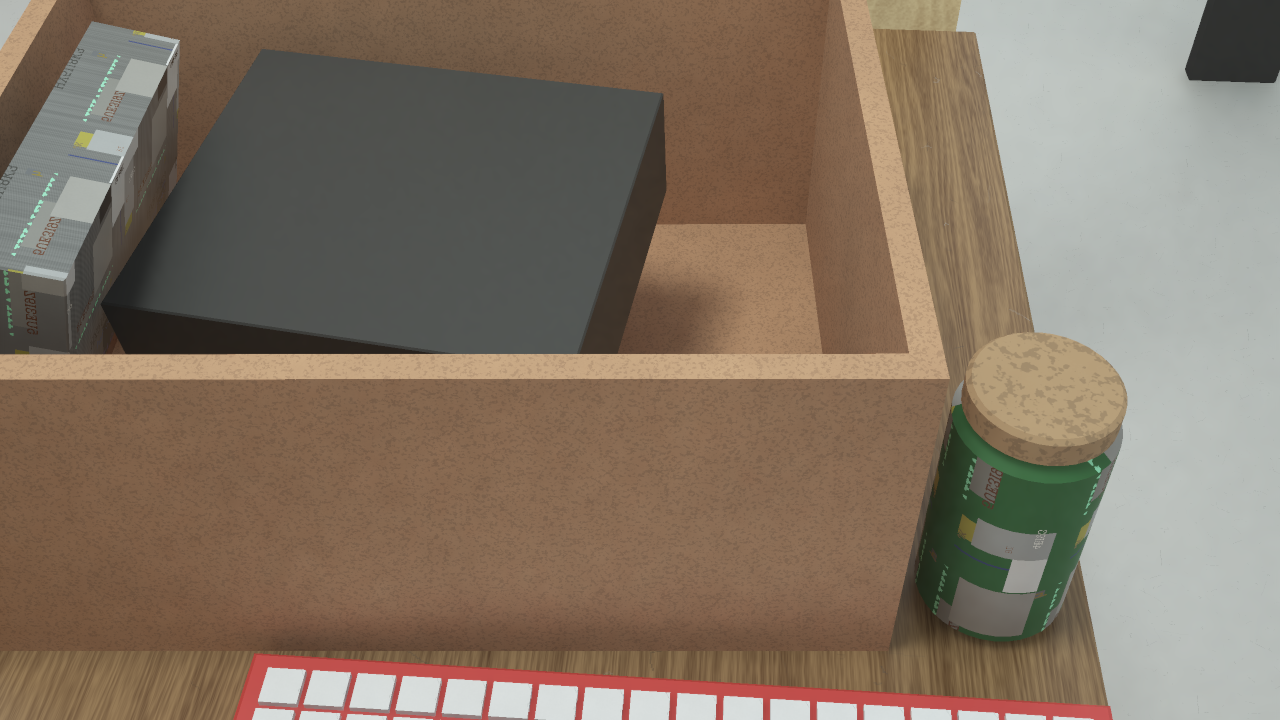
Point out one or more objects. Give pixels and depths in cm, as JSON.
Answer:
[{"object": "box", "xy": [86, 190], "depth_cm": 53.7}]

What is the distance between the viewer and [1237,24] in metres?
2.326

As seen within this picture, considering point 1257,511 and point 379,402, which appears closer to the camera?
point 379,402

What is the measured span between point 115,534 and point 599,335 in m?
0.208

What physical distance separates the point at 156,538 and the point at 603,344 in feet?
0.644

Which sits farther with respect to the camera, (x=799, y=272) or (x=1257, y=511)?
(x=1257, y=511)

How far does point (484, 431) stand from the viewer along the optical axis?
0.491 meters

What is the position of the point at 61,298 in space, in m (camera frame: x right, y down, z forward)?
(-0.215, -0.023, 0.507)

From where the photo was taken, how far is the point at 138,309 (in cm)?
56.0

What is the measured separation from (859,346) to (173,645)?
0.325m

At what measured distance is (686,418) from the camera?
1.595 feet

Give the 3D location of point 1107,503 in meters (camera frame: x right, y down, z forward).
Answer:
(0.597, 0.183, 1.738)

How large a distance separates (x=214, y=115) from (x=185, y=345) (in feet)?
0.703

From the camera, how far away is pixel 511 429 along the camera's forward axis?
0.490 meters

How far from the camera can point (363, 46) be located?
2.327 ft

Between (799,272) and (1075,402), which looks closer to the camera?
(1075,402)

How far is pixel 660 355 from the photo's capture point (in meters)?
0.480

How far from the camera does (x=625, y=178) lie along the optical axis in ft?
1.964
